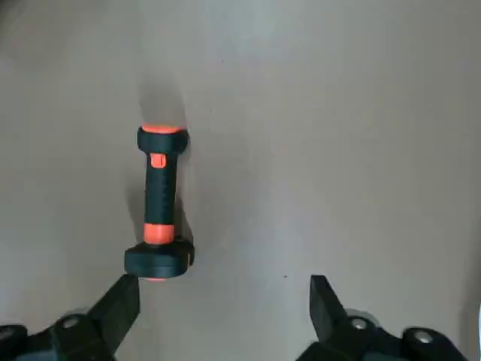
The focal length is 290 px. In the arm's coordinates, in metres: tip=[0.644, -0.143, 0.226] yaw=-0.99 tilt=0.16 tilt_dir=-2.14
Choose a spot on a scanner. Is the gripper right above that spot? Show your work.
Scanner: pixel (158, 203)
Spot straight below the gripper: (226, 176)
Error right in the picture ≈ -0.072 m
Error up in the picture ≈ -0.011 m
Picture right, in the arm's axes = (cos(yaw), sin(yaw)) = (cos(-0.99), sin(-0.99)) = (0.549, -0.836)
Picture up, in the arm's axes = (-sin(yaw), cos(yaw)) = (0.836, 0.549)
Move = error right × picture right + error up × picture up = -0.072 × (0.549, -0.836) + (-0.011) × (0.836, 0.549) = (-0.049, 0.054) m
Goal = tip + move = (0.644, -0.143) + (-0.049, 0.054) = (0.595, -0.089) m
Distance to move = √((-0.049)² + 0.054²) = 0.073 m
Lined up (within 0.02 m)? 0.073 ≥ 0.02, so no
